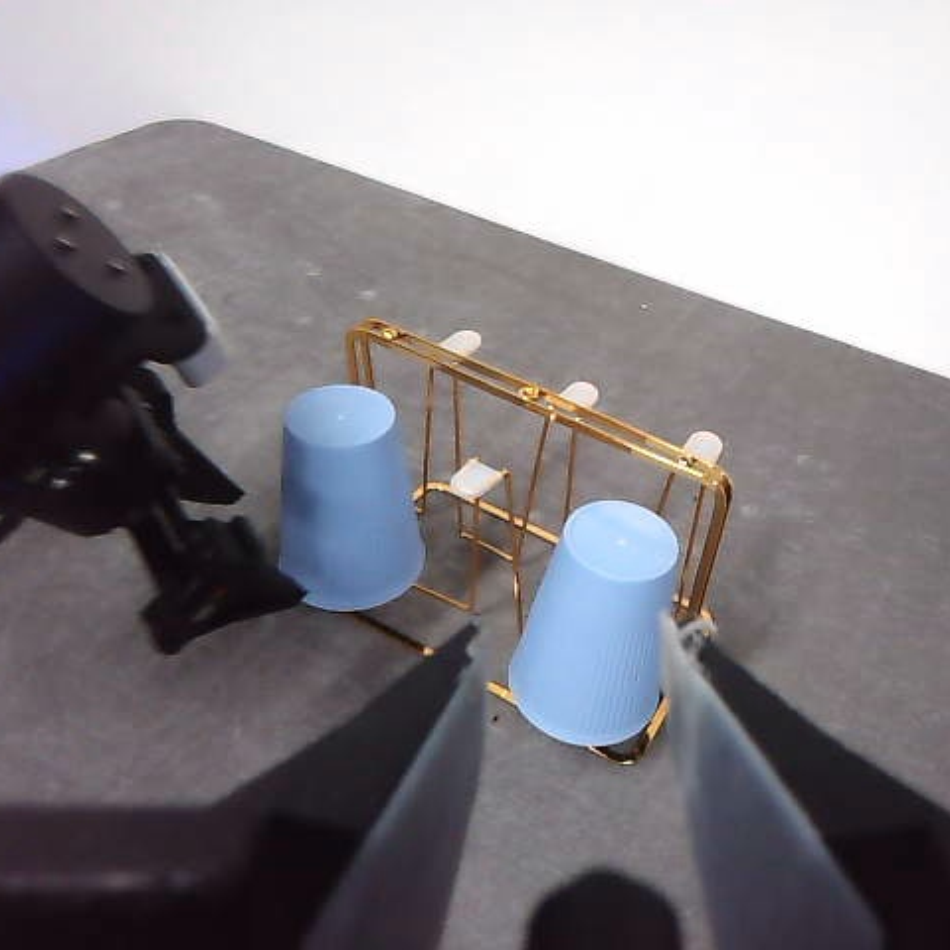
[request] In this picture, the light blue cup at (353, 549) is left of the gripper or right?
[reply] Relative to the gripper, the light blue cup at (353, 549) is on the left.
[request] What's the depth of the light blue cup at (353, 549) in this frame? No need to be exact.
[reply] The distance from the camera to the light blue cup at (353, 549) is 0.47 m.
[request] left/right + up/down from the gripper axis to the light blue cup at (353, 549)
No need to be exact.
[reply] To line the gripper up with the light blue cup at (353, 549) in its own frame, it should move 0.12 m to the left and 0.14 m down.
